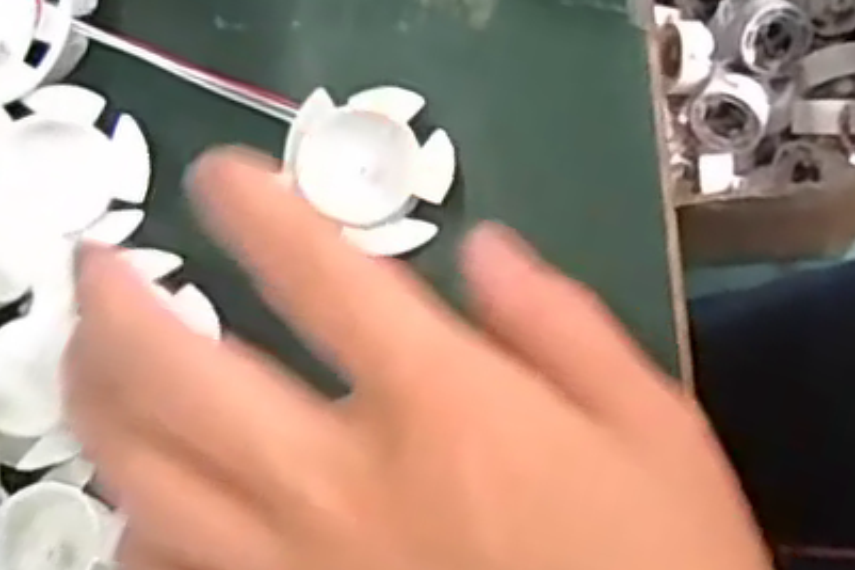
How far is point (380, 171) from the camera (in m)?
0.28
